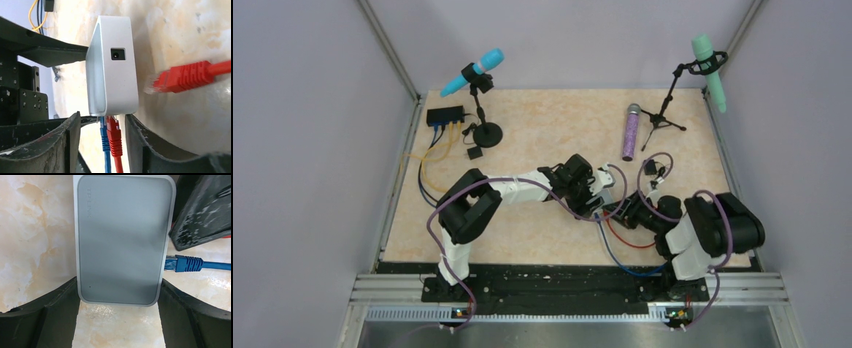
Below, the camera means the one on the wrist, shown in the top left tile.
the loose red plug at 175,78 offset from gripper (L/R) (mm; use signs: + is right): 42
